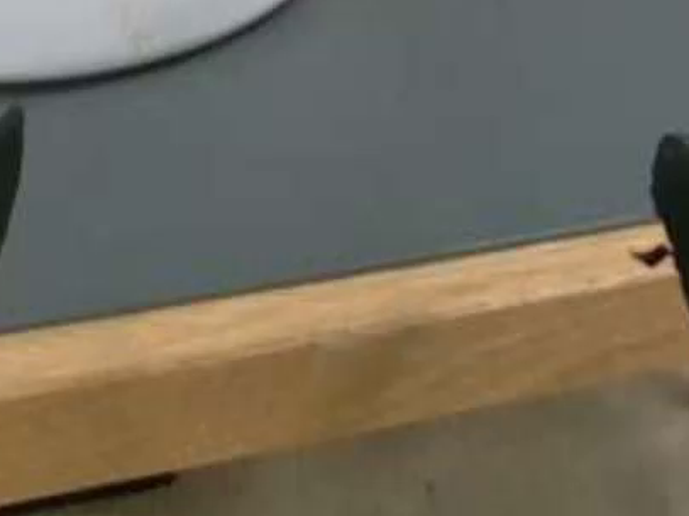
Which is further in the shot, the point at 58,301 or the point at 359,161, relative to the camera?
the point at 359,161

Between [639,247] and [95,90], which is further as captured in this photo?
[95,90]

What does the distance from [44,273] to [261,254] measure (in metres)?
0.049

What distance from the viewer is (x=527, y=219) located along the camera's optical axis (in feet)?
0.661

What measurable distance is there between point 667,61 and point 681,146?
13.9cm

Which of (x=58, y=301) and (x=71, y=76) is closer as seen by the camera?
(x=58, y=301)

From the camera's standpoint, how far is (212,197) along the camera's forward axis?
201 millimetres

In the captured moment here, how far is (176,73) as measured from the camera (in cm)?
24.0

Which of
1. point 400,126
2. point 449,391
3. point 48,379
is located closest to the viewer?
point 48,379

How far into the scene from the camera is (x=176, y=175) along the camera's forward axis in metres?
0.207

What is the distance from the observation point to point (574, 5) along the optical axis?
276 millimetres

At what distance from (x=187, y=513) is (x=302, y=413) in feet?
3.207

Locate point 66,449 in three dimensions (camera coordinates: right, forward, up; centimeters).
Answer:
(-5.8, 17.0, -3.0)

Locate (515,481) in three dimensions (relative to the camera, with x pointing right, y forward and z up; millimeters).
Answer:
(232, 1179, -227)

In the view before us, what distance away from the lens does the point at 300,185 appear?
0.205 meters

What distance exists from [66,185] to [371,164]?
7.7 cm

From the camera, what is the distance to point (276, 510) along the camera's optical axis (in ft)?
3.683

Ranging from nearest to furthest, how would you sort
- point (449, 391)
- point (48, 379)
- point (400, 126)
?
point (48, 379) → point (449, 391) → point (400, 126)

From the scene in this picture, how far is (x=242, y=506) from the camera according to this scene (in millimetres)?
1123

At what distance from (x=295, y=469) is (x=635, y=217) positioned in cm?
100.4

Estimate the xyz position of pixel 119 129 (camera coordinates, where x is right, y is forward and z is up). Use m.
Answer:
(-0.062, 0.219, 0.027)

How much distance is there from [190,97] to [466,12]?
9.6 cm

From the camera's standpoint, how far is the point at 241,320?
176 millimetres
